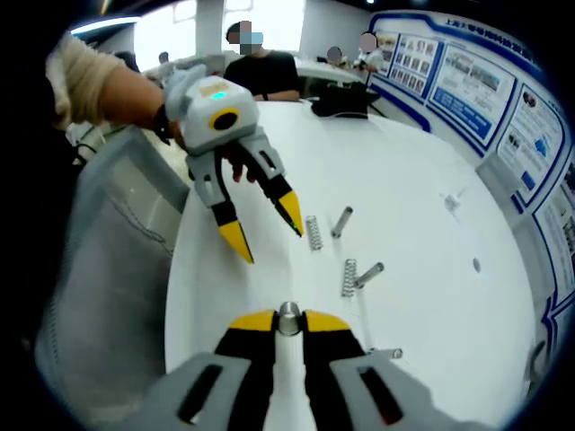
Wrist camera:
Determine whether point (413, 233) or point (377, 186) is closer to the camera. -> point (413, 233)
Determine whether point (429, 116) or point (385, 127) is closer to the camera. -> point (385, 127)
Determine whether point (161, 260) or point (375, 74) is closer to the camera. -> point (161, 260)
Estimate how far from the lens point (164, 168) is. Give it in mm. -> 244
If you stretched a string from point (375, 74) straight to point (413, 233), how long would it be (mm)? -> 4170
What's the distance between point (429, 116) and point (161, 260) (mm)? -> 3079
